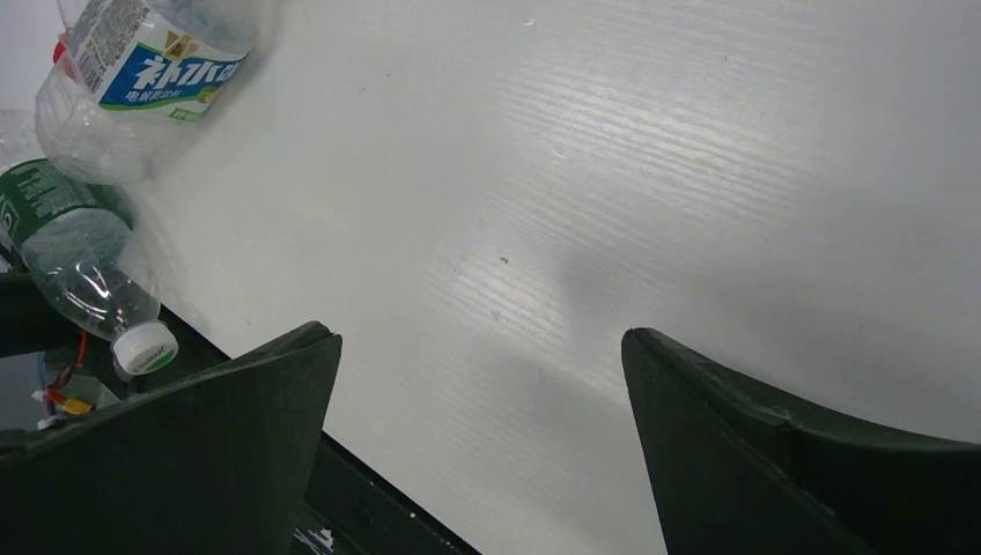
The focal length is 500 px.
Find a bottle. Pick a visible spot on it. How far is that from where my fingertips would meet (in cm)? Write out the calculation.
Where the fingertips would meet: at (478, 336), depth ≈ 14.9 cm
Bottle: at (154, 52), depth ≈ 26.5 cm
Forward = object depth − fingertip depth = 26.5 − 14.9 = 11.6 cm
Right of the fingertips ≈ -17.6 cm
Down from the fingertips ≈ -13.8 cm
Total distance = √(forward² + right² + down²) = √(11.6² + (-17.6)² + (-13.8)²) = 25.2 cm
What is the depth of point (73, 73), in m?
0.28
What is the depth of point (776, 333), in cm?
19.3
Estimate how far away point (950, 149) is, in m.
0.17
